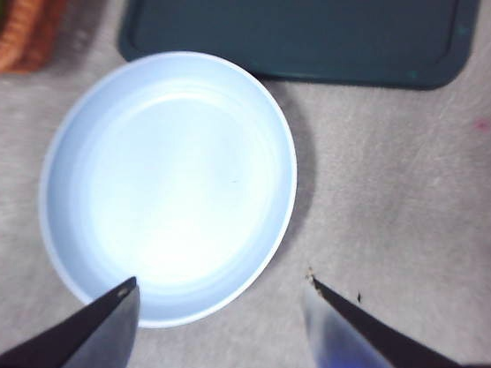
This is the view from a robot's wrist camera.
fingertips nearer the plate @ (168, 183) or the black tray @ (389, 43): The plate
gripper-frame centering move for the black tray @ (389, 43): 116 mm right, then 80 mm up
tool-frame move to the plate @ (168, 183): 41 mm left, then 20 mm down, then 184 mm forward
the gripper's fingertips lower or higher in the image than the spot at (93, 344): Higher
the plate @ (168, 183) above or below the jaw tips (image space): Above
